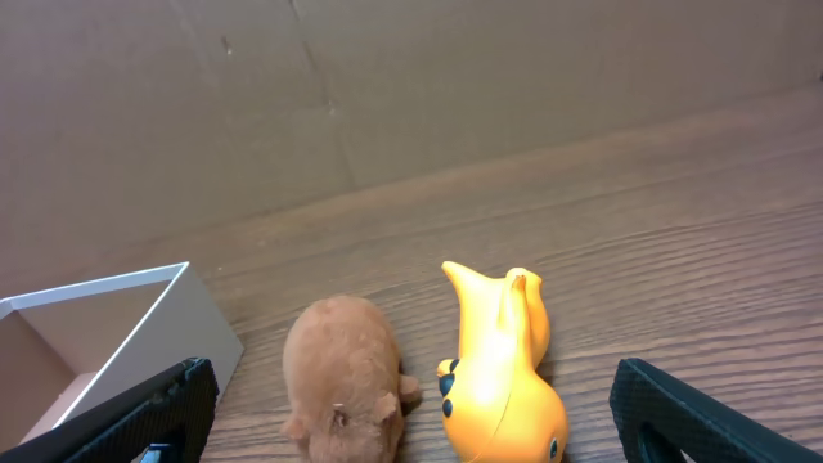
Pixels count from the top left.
To slide the yellow plastic toy away from the plush, which way do I push it, left or right, from the camera's view?
[a] right
[b] left
a
If the camera image is displayed rotated a half-turn, which side, right or left, would the plush be on relative to the yellow plastic toy?
[a] right
[b] left
a
